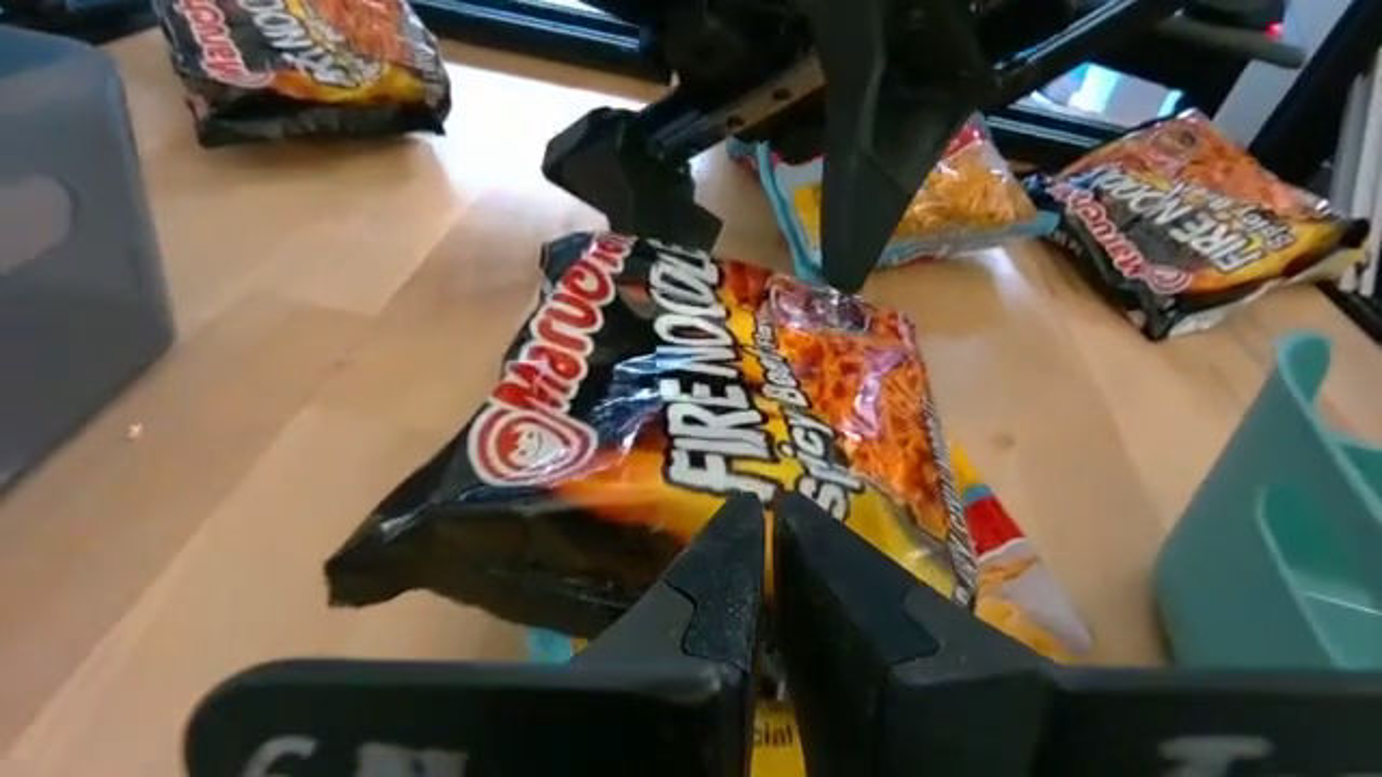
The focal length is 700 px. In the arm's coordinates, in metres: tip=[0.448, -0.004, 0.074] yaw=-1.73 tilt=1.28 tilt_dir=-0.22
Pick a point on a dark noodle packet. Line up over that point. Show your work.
Dark noodle packet: at (713, 434)
Where the gripper would land: (679, 755)
Error right in the image ≈ -0.005 m, after correcting for the viewing angle (in raw pixels, the point is right of the landing spot)
Error up in the image ≈ 0.027 m
Image right, in the arm's axes = (cos(yaw), sin(yaw)) = (cos(-1.73), sin(-1.73)) = (-0.159, -0.987)
Image up, in the arm's axes = (-sin(yaw), cos(yaw)) = (0.987, -0.159)
Move = error right * image right + error up * image up = -0.005 * (-0.159, -0.987) + 0.027 * (0.987, -0.159) = (0.027, 0.001) m
New position = tip + move = (0.448, -0.004) + (0.027, 0.001) = (0.475, -0.003) m
Distance to move = sqrt(0.027^2 + 0.001^2) = 0.027 m
Already lined up (within 0.02 m)? 0.027 >= 0.02, so no
